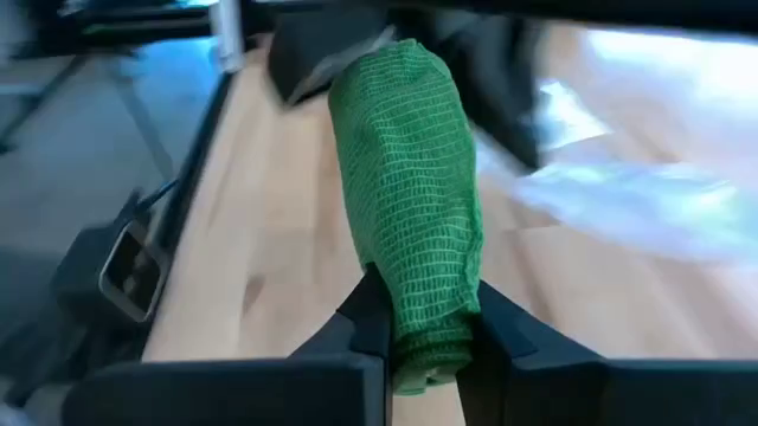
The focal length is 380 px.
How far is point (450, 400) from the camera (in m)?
0.20
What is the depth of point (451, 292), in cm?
7.6
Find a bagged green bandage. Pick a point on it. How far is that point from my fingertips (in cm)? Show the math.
Where the fingertips would meet: at (423, 280), depth ≈ 10.9 cm
Bagged green bandage: at (406, 153), depth ≈ 9.0 cm
Forward = object depth - fingertip depth = 9.0 - 10.9 = -1.9 cm
Right of the fingertips ≈ -0.6 cm
Down from the fingertips ≈ -3.3 cm
Total distance = √(forward² + right² + down²) = √((-1.9)² + (-0.6)² + (-3.3)²) = 3.9 cm
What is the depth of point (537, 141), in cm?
17.5
